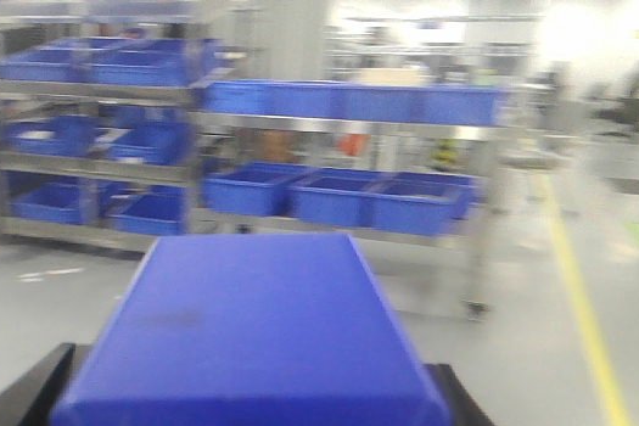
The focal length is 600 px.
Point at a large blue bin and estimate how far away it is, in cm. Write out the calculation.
Position in the image: (252, 408)
Edge pixels: (54, 408), (446, 408)
Size in pixels = 446 − 54 = 392 px
True size ≈ 4.7 cm
Distance = focal length × true size / size in pixels = 600 × 4.7 / 392 = 7.2 cm
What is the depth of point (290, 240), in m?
0.121
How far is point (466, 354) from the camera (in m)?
2.388
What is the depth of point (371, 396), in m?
0.072
